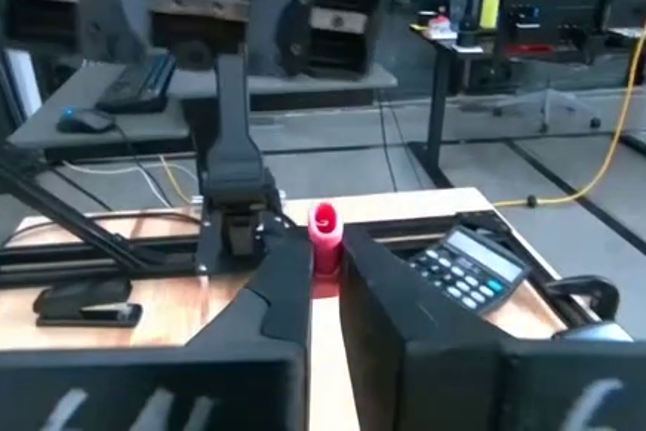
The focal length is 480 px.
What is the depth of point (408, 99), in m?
3.654
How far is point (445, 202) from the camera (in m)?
0.786
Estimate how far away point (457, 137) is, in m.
3.180
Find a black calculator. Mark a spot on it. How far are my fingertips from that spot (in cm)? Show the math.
Where the fingertips would meet: at (328, 245), depth ≈ 10.9 cm
Black calculator: at (468, 265), depth ≈ 59.9 cm
Ahead = object depth - fingertip depth = 59.9 - 10.9 = 49.0 cm
Right of the fingertips ≈ 22.3 cm
Down from the fingertips ≈ 11.0 cm
Distance = sqrt(ahead^2 + right^2 + down^2) = sqrt(49.0^2 + 22.3^2 + 11.0^2) = 54.9 cm
